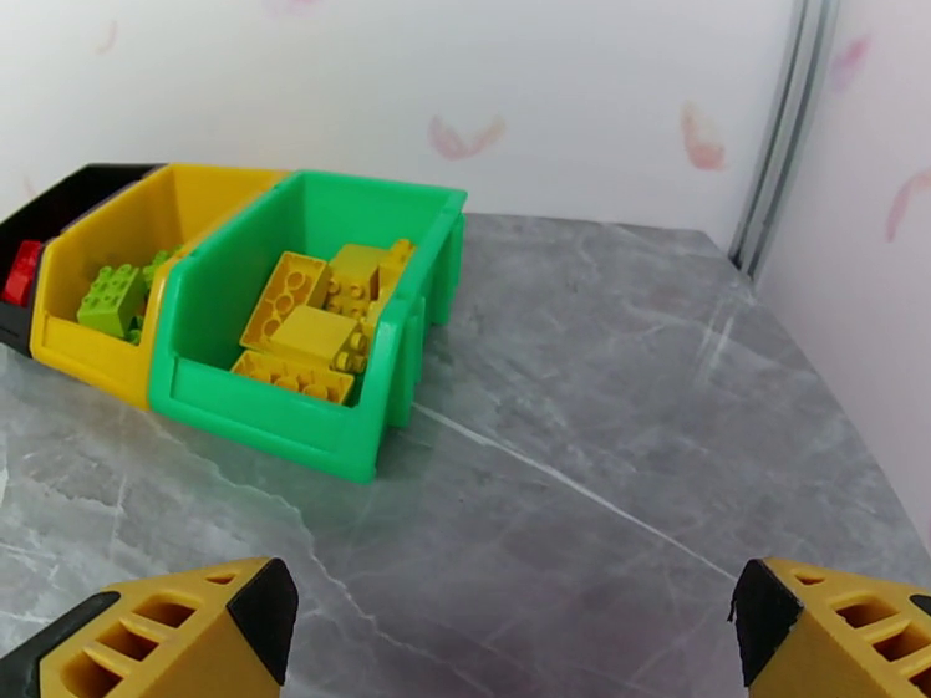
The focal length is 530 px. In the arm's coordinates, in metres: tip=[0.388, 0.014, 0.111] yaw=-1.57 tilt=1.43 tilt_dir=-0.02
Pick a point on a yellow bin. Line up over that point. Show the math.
Yellow bin: pixel (178, 203)
Going straight down, the gripper lands: below the picture
Gap right in the picture ≈ -0.253 m
Gap up in the picture ≈ 0.282 m
Picture right, in the arm's axes = (cos(yaw), sin(yaw)) = (cos(-1.57), sin(-1.57)) = (0.001, -1.000)
Picture up, in the arm's axes = (-sin(yaw), cos(yaw)) = (1.000, 0.001)
Move = gap right × picture right + gap up × picture up = -0.253 × (0.001, -1.000) + 0.282 × (1.000, 0.001) = (0.282, 0.253) m
New position = tip + move = (0.388, 0.014) + (0.282, 0.253) = (0.670, 0.267) m
Length of the move = √(0.282² + 0.253²) = 0.379 m
Lined up before moving (within 0.02 m)? 0.379 ≥ 0.02, so no
